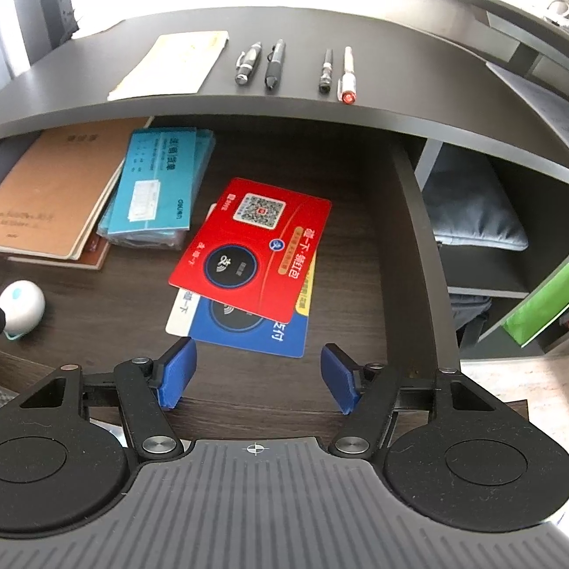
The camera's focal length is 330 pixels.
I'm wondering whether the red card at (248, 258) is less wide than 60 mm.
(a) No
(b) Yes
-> a
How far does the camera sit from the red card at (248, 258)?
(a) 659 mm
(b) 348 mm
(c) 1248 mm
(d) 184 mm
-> b
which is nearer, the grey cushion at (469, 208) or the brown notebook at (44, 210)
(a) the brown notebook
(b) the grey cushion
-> a
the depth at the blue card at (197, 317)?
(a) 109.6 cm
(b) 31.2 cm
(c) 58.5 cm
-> b
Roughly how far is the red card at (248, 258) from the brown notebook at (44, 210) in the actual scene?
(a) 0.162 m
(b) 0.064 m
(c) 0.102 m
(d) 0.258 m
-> d
